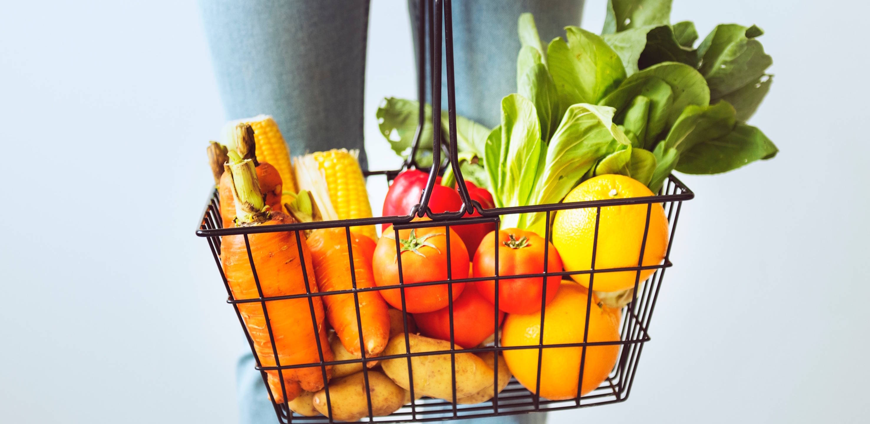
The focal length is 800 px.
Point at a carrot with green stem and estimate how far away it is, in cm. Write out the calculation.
Location: (275, 283)
Endpoints: (233, 155), (305, 389)
Span in pixels = √((305 − 233)² + (389 − 155)²) = 245 px
True span ≈ 17.1 cm
Depth = focal length × true span / span in pixels = 800 × 17.1 / 245 = 55.8 cm
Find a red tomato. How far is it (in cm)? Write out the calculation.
Location: (419, 267)
Endpoints: (374, 275), (467, 258)
Span in pixels = √((467 − 374)² + (275 − 258)²) = 95 px
True span ≈ 6.7 cm
Depth = focal length × true span / span in pixels = 800 × 6.7 / 95 = 56.4 cm
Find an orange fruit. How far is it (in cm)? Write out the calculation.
Location: (559, 333)
Endpoints: (509, 368), (617, 319)
Span in pixels = √((617 − 509)² + (368 − 319)²) = 119 px
True span ≈ 8.8 cm
Depth = focal length × true span / span in pixels = 800 × 8.8 / 119 = 59.2 cm
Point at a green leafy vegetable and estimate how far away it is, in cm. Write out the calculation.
Location: (573, 154)
Endpoints: (521, 227), (606, 107)
Span in pixels = √((606 − 521)² + (227 − 107)²) = 147 px
True span ≈ 11.9 cm
Depth = focal length × true span / span in pixels = 800 × 11.9 / 147 = 64.8 cm
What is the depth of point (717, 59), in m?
0.665
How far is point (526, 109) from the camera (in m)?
0.644
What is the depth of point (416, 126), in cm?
86.6
